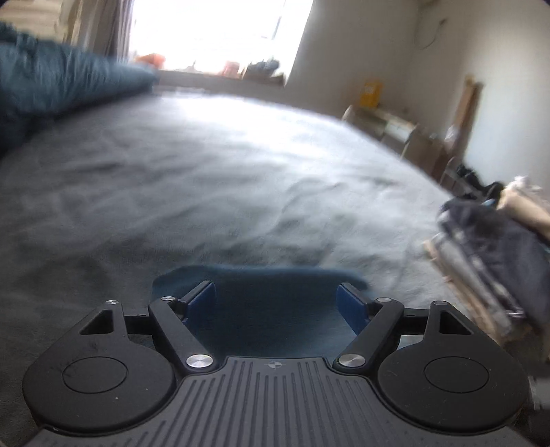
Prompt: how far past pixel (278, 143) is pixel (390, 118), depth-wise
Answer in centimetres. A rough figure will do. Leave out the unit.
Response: 105

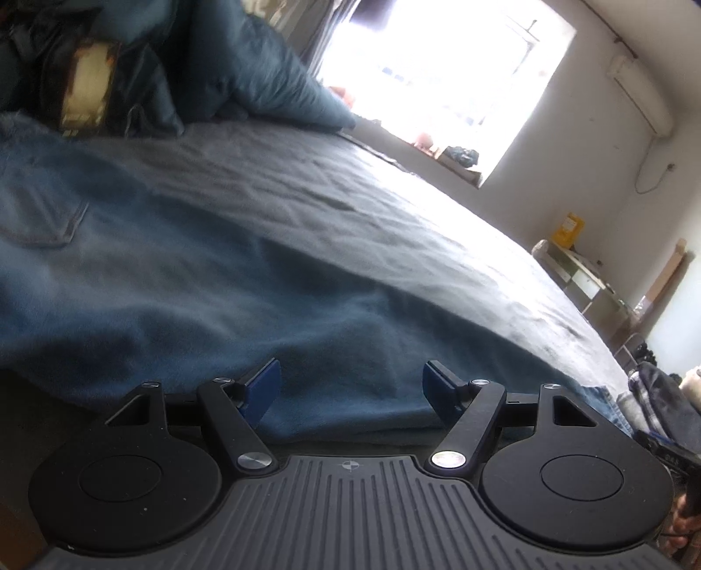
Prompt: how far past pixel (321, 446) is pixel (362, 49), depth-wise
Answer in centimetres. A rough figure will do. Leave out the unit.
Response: 182

